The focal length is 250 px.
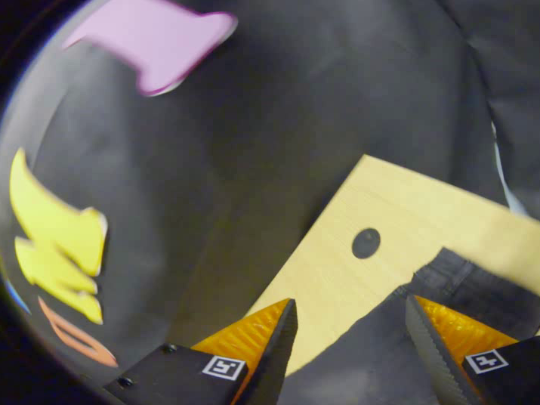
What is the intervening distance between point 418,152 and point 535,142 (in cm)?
45.3

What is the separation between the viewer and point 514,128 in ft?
1.253

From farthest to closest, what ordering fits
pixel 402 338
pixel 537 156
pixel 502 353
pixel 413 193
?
1. pixel 537 156
2. pixel 413 193
3. pixel 402 338
4. pixel 502 353

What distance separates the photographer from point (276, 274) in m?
0.505

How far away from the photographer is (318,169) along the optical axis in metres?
0.422

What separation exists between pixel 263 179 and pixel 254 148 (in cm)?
6.1

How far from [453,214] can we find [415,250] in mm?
75

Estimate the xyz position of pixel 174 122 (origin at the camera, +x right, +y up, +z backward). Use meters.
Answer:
(-0.151, 0.130, -0.325)

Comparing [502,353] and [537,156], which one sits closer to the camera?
[502,353]

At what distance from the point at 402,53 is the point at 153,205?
1.728 ft

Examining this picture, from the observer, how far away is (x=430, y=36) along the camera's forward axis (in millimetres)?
295

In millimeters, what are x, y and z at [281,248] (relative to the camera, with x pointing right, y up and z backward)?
(20, -101, -470)

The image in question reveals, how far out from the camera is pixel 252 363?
7.9cm

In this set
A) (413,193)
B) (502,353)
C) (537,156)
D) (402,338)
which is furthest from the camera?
(537,156)

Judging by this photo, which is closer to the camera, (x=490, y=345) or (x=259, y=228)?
(x=490, y=345)

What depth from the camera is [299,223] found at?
1.508ft

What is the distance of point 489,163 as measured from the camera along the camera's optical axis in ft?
1.662

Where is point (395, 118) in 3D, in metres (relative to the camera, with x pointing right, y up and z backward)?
(0.228, 0.187, -0.390)

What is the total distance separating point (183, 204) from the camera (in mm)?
372

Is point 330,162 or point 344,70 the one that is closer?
point 344,70

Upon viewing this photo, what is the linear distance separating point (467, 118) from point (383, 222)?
0.394 metres

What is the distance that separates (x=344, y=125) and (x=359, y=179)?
120 millimetres

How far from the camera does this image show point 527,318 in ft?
0.322
